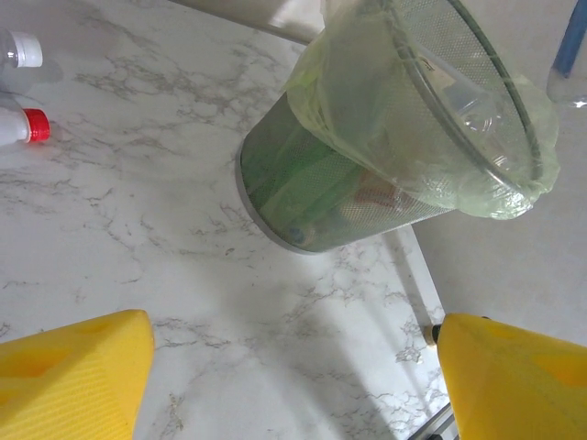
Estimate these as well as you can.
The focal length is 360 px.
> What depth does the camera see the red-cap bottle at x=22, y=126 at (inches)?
12.7 inches.
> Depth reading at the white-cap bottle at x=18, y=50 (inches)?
12.9 inches.
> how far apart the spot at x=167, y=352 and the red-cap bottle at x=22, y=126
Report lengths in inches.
9.9 inches.
